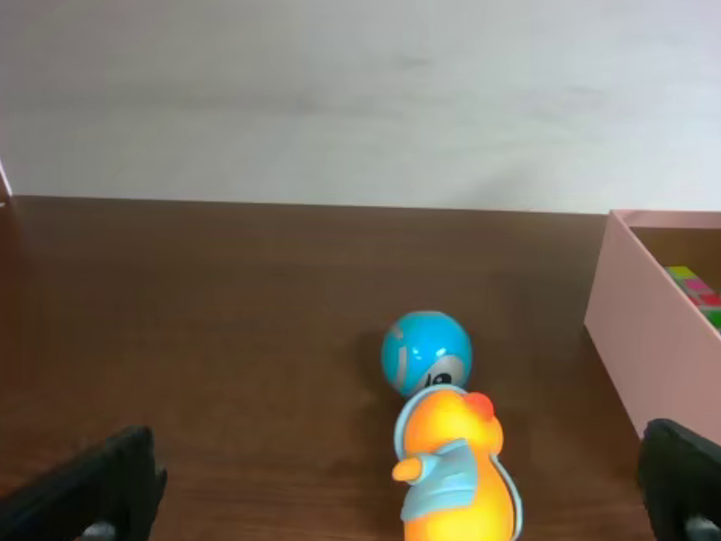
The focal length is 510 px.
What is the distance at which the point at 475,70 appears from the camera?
1.782 feet

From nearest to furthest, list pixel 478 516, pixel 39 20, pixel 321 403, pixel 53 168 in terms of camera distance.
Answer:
pixel 478 516 → pixel 321 403 → pixel 39 20 → pixel 53 168

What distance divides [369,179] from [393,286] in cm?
20.0

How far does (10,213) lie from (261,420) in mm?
515

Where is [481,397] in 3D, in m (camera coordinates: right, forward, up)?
(0.069, 0.280, -0.072)

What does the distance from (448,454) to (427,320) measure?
0.329 feet

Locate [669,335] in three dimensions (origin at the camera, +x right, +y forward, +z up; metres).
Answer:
(0.169, 0.260, -0.036)

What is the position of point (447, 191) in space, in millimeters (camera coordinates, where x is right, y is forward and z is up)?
(108, 617, 98)

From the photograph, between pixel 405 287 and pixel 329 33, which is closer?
pixel 405 287

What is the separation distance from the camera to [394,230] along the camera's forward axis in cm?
57.6

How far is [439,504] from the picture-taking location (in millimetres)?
221

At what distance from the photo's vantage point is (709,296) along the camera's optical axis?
33.1cm

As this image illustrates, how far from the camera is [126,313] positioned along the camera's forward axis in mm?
450

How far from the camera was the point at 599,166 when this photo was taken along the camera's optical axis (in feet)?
1.88

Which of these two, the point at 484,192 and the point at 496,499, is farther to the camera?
the point at 484,192

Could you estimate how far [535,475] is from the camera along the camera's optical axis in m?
0.28

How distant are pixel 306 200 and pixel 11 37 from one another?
14.85 inches

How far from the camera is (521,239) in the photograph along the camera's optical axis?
54.6 cm

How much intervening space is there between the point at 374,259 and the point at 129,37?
1.238ft

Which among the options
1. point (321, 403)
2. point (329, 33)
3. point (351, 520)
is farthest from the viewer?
point (329, 33)

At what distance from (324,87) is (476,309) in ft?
1.03

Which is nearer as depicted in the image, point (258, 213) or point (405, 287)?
point (405, 287)

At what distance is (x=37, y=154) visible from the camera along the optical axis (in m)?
0.68
